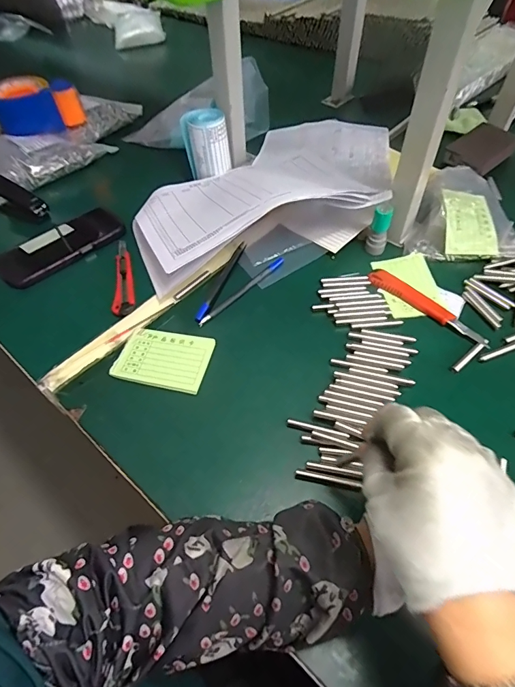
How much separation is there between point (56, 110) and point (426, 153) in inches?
24.40

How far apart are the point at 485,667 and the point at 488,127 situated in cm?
74.9

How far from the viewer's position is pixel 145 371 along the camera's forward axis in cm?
42.9

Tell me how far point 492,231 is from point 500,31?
0.76 metres

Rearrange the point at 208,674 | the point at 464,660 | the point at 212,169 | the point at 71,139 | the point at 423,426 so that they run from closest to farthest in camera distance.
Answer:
the point at 464,660 → the point at 423,426 → the point at 208,674 → the point at 212,169 → the point at 71,139

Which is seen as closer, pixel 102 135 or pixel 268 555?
pixel 268 555

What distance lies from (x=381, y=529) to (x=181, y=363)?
275mm

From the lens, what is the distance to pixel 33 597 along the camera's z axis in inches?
9.00

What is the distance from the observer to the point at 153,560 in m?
0.26

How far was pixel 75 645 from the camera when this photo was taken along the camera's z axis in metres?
0.22

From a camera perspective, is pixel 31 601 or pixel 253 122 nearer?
pixel 31 601

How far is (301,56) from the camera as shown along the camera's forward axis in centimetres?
108.2

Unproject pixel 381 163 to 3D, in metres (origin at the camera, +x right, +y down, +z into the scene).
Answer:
(0.186, -0.270, 0.601)

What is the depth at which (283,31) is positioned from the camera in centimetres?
105.6

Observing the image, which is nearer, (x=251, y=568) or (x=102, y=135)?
(x=251, y=568)

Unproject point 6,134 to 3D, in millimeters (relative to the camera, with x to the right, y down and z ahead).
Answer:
(-434, -361, 691)

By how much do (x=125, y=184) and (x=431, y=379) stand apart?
2.115ft

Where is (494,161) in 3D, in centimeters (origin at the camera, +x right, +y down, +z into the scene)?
(37.8, -29.0, 63.7)

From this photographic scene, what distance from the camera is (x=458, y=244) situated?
0.51 m

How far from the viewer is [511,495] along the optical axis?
209 mm

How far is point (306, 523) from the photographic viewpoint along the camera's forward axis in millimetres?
278

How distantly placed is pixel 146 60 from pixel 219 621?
1435 millimetres

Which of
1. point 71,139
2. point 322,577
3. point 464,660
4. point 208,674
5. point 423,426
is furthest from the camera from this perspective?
point 71,139
